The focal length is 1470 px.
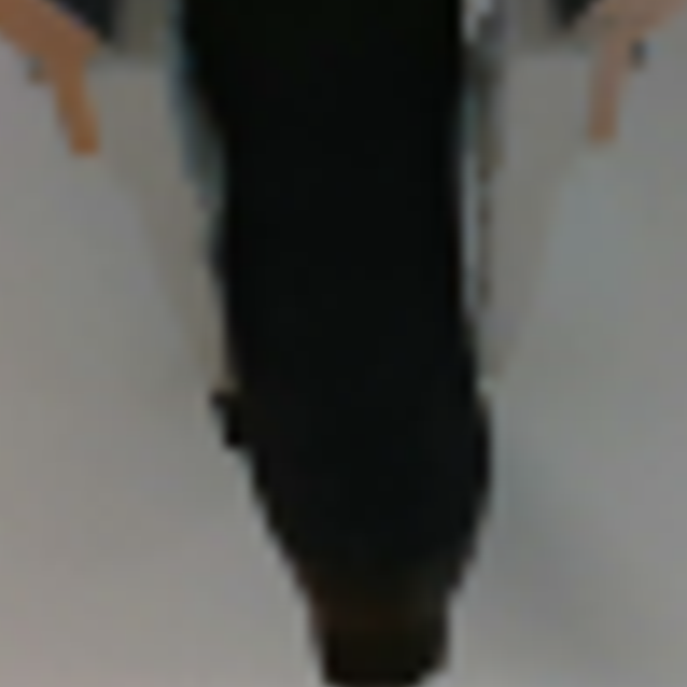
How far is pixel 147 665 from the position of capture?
1.561ft

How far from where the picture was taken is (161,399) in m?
0.420

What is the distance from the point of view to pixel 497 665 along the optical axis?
485mm

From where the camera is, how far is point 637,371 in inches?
16.61

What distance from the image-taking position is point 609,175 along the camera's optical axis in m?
0.387

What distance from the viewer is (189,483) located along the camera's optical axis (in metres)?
0.436

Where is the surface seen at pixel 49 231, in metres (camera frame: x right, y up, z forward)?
(-0.077, 0.030, 0.391)

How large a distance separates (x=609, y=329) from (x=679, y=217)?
0.128 feet

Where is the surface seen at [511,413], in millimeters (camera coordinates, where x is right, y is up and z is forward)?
(49, -20, 429)

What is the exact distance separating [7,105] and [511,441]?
17.2 centimetres

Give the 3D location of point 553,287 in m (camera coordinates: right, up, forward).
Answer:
(0.058, 0.016, 0.405)

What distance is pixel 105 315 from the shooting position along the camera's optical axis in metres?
0.405

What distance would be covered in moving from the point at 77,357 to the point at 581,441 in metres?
0.148

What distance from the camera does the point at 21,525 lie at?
0.444 meters

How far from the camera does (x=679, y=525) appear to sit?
0.455 meters
